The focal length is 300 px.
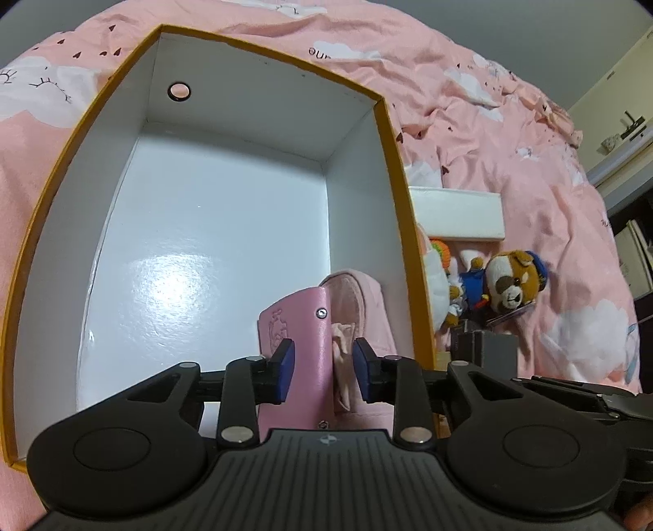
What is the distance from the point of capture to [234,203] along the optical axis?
264 millimetres

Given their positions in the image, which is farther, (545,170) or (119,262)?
(545,170)

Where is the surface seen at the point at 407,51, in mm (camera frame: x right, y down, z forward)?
(158, -452, 485)

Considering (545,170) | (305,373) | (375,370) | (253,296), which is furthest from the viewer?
(545,170)

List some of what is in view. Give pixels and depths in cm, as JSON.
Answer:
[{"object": "pink case", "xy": [304, 339], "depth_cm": 16.5}, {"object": "bed", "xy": [510, 135], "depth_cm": 63.0}]

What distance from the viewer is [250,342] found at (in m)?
0.230

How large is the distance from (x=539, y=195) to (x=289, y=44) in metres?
0.462

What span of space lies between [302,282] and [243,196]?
9.7 cm

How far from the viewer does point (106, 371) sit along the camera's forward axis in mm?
167

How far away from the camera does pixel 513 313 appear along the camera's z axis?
29.1 centimetres

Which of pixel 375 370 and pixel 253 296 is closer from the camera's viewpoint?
pixel 375 370

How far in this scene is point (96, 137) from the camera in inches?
4.98

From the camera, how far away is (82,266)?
158 millimetres

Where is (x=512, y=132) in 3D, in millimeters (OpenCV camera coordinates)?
(485, -375, 641)

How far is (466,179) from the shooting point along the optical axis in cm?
36.5

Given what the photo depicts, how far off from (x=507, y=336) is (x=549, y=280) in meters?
0.097

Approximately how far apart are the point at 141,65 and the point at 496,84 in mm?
934

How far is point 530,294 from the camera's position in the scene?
27.4 centimetres
